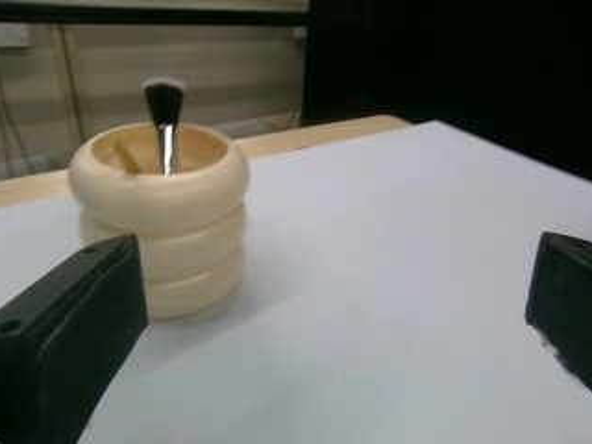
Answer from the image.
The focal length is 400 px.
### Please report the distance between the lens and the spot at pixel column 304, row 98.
About 148.2 cm from the camera.

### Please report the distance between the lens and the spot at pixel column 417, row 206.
About 41.6 cm from the camera.

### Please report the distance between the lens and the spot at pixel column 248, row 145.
About 55.5 cm from the camera.

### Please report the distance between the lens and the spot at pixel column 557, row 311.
About 8.3 cm from the camera.

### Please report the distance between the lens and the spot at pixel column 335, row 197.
About 41.3 cm from the camera.

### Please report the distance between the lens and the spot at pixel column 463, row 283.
About 31.5 cm from the camera.

